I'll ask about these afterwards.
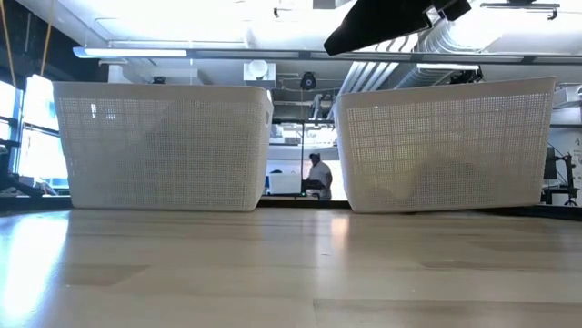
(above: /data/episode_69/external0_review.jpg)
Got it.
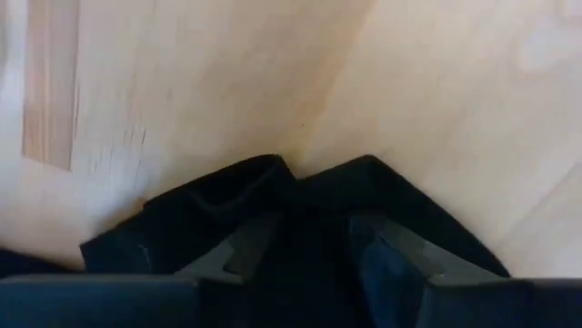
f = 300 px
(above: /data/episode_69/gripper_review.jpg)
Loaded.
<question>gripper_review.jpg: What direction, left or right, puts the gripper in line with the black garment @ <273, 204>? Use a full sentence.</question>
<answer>With respect to the fingers, the black garment @ <273, 204> is located on the left.</answer>
